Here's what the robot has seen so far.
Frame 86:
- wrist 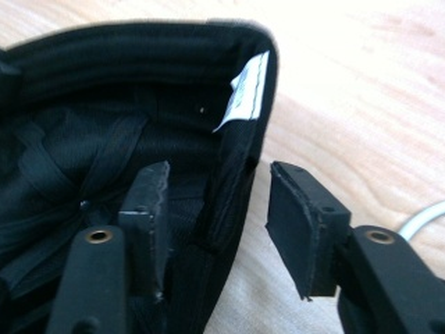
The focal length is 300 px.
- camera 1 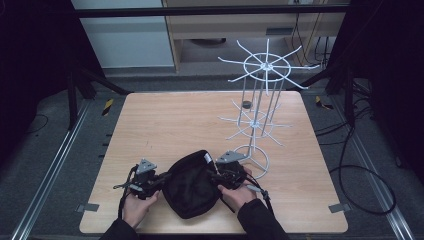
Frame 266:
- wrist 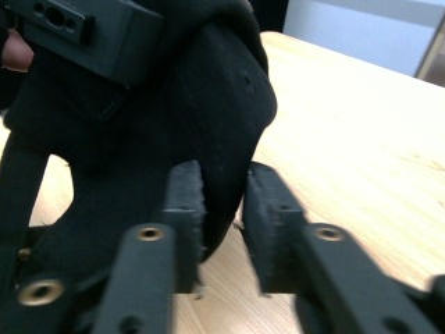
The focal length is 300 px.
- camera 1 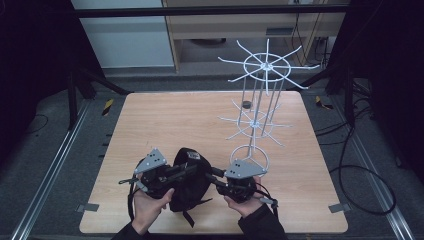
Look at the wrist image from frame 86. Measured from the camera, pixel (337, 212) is three inches away.
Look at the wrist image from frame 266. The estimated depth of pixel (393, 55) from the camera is fifty-four inches.
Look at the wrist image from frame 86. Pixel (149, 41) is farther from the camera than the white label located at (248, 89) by one inch.
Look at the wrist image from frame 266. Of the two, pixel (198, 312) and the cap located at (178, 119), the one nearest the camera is the cap located at (178, 119).
